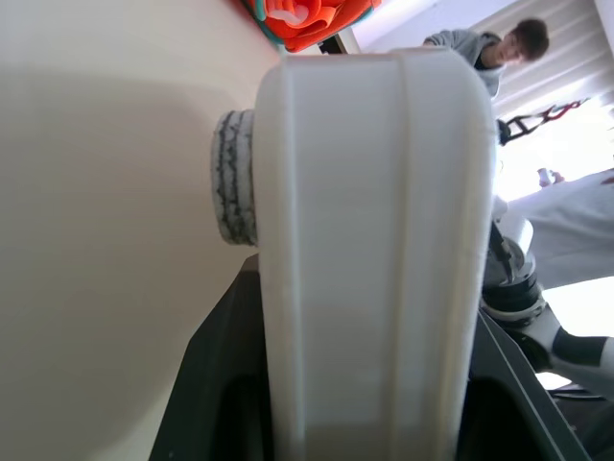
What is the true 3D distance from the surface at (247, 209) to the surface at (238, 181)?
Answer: 0.5 cm.
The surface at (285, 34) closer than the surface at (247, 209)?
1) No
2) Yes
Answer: 1)
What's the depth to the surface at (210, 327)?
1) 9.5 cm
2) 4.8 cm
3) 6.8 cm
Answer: 3)
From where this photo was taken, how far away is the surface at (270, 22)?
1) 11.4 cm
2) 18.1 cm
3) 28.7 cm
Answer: 3)
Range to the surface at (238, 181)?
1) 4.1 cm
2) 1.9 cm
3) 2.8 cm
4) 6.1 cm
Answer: 4)
